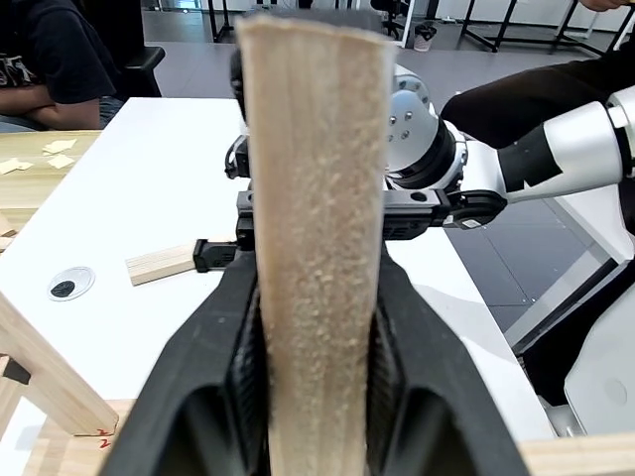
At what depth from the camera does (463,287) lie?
0.445 m

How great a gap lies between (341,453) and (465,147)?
0.266 meters

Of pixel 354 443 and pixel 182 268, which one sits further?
pixel 182 268

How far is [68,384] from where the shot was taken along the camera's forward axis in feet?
0.793

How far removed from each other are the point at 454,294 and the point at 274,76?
447 millimetres

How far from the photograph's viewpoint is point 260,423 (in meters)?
0.065

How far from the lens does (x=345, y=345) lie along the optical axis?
6.2 centimetres

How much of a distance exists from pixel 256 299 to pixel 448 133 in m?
0.251

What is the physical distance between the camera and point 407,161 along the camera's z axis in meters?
0.247

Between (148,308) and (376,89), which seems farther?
(148,308)

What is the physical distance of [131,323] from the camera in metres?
0.391

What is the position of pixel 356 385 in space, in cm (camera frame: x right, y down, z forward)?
(0.9, 3.1, 6.6)

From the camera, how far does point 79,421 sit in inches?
10.66

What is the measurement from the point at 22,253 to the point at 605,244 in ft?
3.261

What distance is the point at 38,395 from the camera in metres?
0.240

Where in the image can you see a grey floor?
(199,75)

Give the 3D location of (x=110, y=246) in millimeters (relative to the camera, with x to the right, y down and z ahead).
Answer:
(-328, 1, 483)

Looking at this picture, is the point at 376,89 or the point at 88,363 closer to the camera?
the point at 376,89
